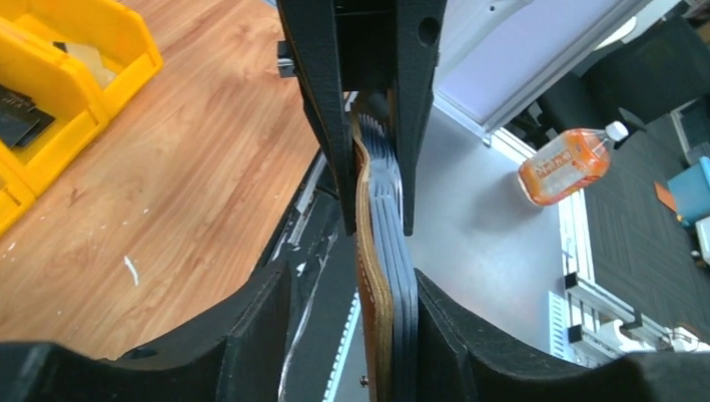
What's the camera's distance to the point at (127,294)?
=> About 41.8 cm.
camera to the point at (590,93) distance pls
=> About 244.6 cm.
The point at (372,192): less than 30 cm from camera? (Y/N)
=> Y.
What's the z-distance of the point at (427,326) from the camera?
=> About 9.6 cm.
please estimate depth for the point at (708,220)
=> About 316.9 cm.
